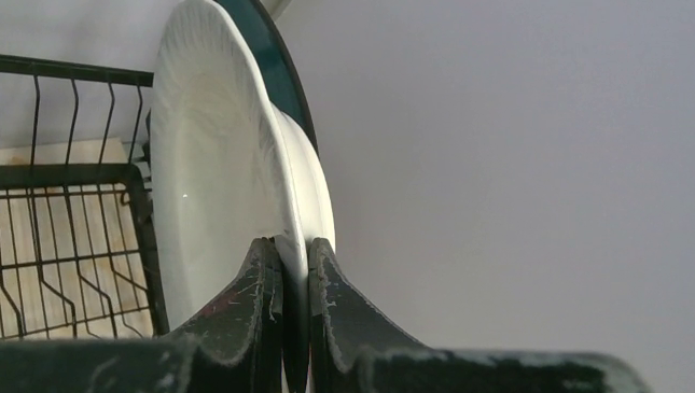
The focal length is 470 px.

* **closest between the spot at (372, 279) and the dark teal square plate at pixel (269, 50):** The dark teal square plate at pixel (269, 50)
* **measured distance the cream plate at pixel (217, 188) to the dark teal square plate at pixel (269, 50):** 90 mm
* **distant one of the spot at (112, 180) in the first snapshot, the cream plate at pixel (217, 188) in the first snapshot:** The spot at (112, 180) in the first snapshot
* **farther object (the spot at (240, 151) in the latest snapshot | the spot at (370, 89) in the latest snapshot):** The spot at (370, 89) in the latest snapshot
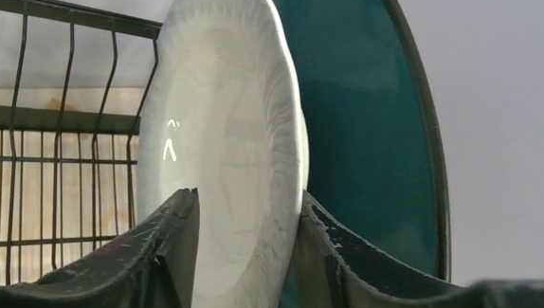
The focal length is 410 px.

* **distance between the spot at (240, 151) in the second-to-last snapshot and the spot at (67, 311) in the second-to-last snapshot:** 377 mm
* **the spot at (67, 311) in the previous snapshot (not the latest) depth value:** 447 mm
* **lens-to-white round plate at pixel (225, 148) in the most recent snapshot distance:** 193 mm
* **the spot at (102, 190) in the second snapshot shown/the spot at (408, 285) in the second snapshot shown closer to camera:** The spot at (408, 285) in the second snapshot shown
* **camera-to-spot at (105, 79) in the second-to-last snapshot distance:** 325 mm
